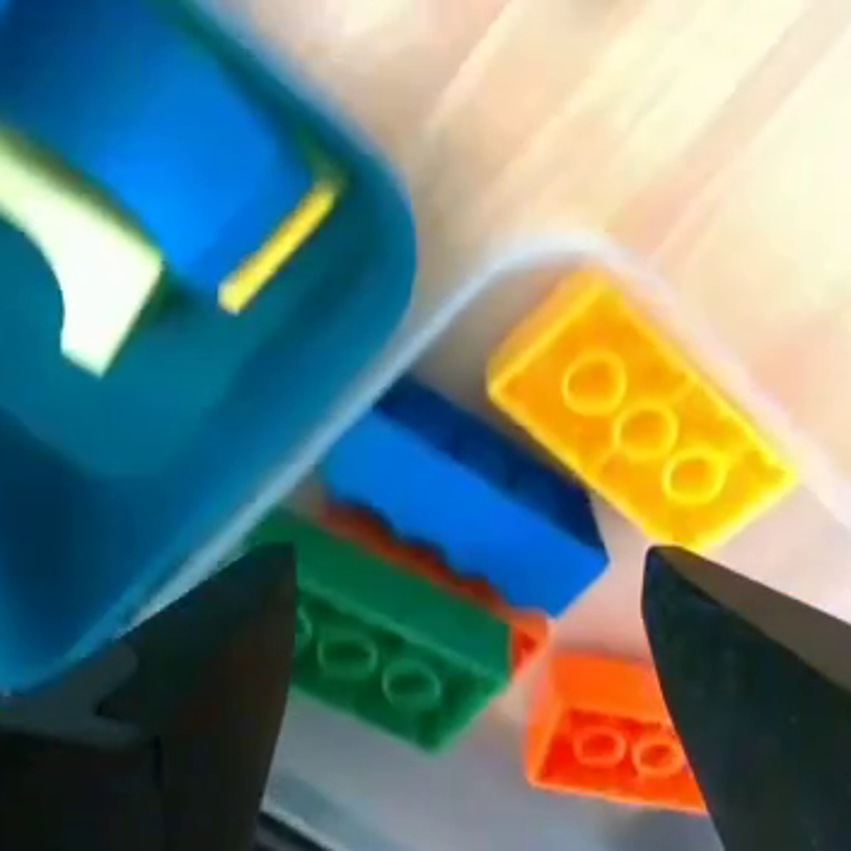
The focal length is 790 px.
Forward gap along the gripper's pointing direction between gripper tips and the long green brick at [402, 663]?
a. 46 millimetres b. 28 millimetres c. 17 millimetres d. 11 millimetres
a
